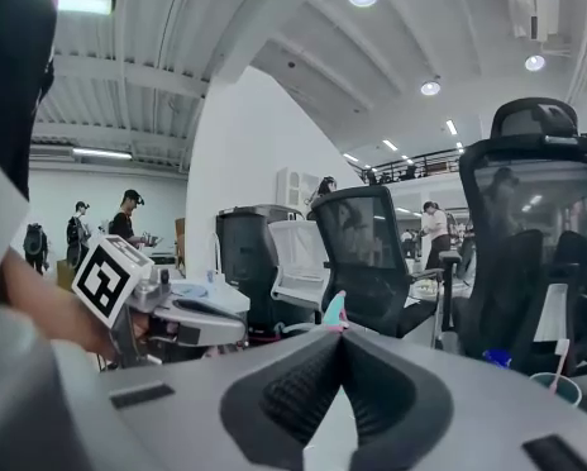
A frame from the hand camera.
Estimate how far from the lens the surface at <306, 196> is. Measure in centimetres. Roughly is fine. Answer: 308 cm
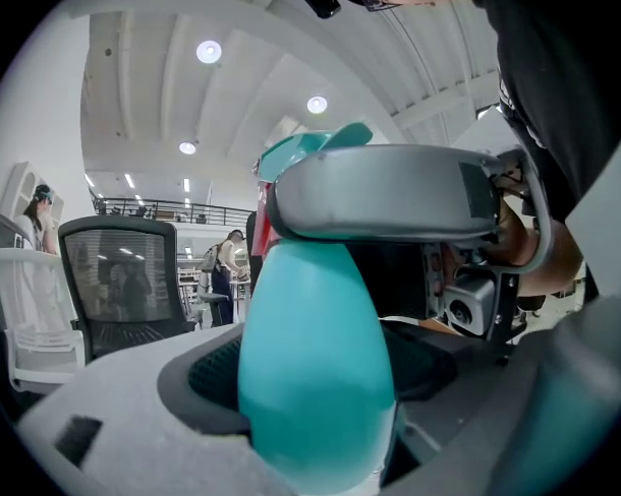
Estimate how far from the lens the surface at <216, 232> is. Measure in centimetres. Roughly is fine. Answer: 467 cm
